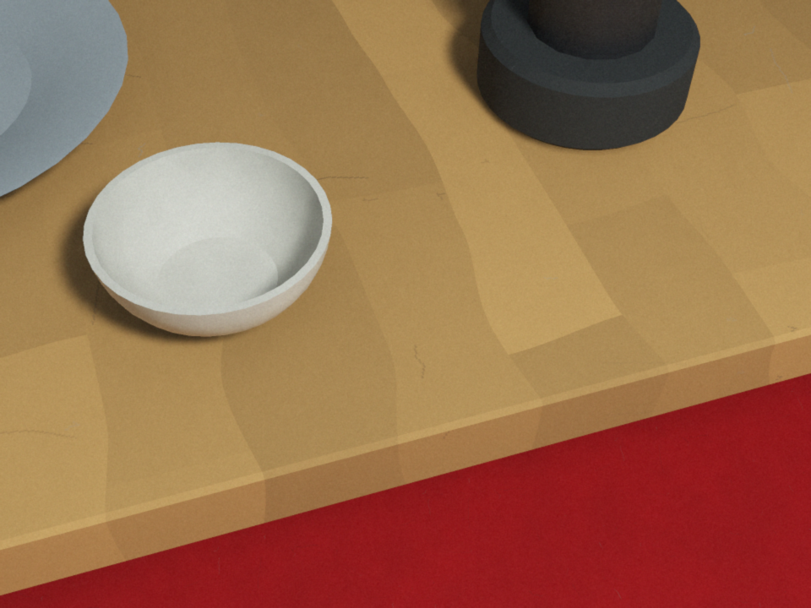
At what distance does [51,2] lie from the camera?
1.712 feet

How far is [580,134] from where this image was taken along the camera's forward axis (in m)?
0.47

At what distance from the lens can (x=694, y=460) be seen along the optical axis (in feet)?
3.79

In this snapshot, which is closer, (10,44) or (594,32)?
(594,32)

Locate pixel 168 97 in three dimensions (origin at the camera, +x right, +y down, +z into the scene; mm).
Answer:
(-104, -91, 497)

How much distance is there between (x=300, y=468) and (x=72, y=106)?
19.8 cm

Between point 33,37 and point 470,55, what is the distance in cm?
19.9

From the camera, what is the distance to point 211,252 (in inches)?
16.89

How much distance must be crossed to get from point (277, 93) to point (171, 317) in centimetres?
16.3

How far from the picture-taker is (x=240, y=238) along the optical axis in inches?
17.09

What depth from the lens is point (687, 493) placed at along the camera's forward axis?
1.13 m

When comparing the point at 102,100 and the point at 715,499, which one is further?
the point at 715,499

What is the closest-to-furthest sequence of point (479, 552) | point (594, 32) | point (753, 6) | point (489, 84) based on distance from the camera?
point (594, 32) → point (489, 84) → point (753, 6) → point (479, 552)

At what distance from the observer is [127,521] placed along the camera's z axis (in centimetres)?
36.1

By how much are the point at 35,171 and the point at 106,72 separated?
0.220 feet

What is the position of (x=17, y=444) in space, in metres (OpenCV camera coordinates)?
(-0.128, 0.046, 0.374)

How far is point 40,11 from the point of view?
52.0 cm
